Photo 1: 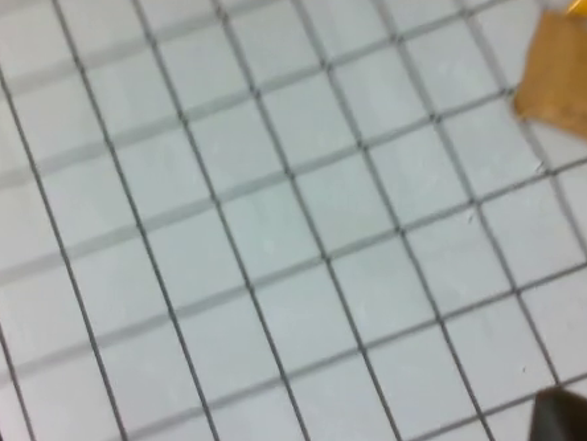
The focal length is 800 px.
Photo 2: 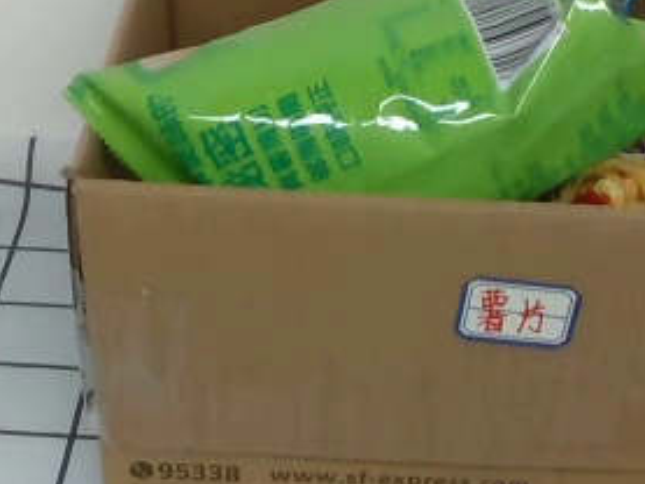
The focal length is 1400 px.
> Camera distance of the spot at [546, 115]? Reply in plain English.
From the lens, the spot at [546, 115] is about 44.2 cm away.
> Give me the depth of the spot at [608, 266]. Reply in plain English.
The spot at [608, 266] has a depth from the camera of 44.1 cm.
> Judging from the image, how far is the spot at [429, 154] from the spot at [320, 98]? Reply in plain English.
A straight line from the spot at [429, 154] to the spot at [320, 98] would be 3.9 cm long.
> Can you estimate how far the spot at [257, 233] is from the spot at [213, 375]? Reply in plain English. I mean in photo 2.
The vector from the spot at [213, 375] to the spot at [257, 233] has a length of 6.4 cm.
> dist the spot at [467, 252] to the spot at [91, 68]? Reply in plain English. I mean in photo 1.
The distance separating the spot at [467, 252] and the spot at [91, 68] is roughly 21.4 cm.
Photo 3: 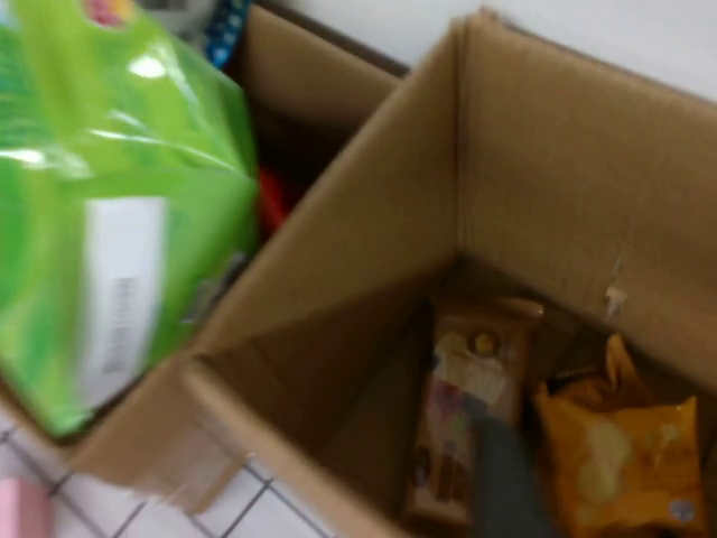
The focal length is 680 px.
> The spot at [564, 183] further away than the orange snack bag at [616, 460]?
nope
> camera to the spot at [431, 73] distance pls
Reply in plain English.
In camera coordinates, the spot at [431, 73] has a depth of 26.7 cm.
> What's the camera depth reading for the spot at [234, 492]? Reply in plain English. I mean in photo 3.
The camera sees the spot at [234, 492] at a depth of 38.4 cm.
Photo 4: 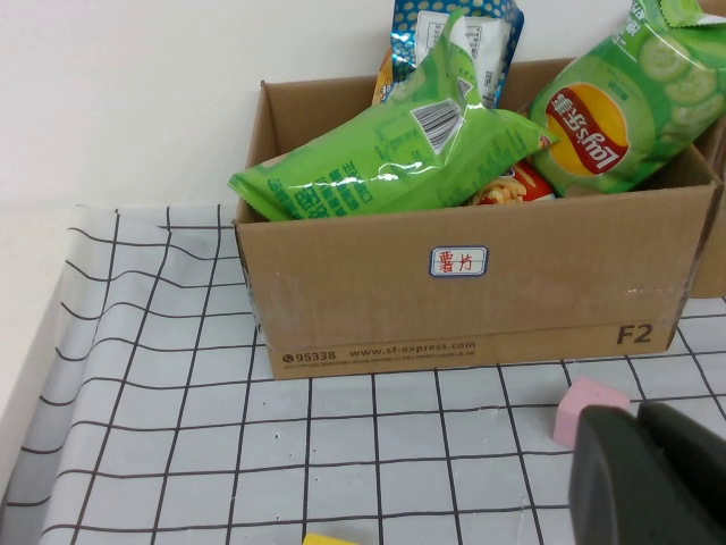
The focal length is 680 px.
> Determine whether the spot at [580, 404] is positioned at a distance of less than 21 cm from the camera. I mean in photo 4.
nope
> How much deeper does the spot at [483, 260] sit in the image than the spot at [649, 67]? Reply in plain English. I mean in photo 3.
The front-to-back separation from the spot at [649, 67] back to the spot at [483, 260] is 16.5 cm.
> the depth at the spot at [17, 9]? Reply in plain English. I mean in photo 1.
Looking through the camera, the spot at [17, 9] is about 42.6 cm away.
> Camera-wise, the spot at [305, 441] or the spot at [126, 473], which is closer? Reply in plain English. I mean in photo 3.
Between the spot at [305, 441] and the spot at [126, 473], the one that comes first in depth is the spot at [126, 473].
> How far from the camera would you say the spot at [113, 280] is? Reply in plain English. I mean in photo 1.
The distance from the camera to the spot at [113, 280] comes out to 39.5 cm.
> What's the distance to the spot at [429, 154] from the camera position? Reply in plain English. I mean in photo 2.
From the lens, the spot at [429, 154] is about 44.4 cm away.
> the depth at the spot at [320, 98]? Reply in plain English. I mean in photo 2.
The spot at [320, 98] appears at a camera distance of 44.8 cm.
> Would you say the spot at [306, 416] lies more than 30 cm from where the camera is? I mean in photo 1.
yep
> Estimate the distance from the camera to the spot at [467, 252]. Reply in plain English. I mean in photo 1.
The camera is separated from the spot at [467, 252] by 39.6 cm.
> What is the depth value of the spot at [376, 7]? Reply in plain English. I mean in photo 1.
Looking through the camera, the spot at [376, 7] is about 42.6 cm away.
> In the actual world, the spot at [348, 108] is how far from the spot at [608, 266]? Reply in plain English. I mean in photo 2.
Measured in 3D, the distance from the spot at [348, 108] to the spot at [608, 266] is 9.6 cm.
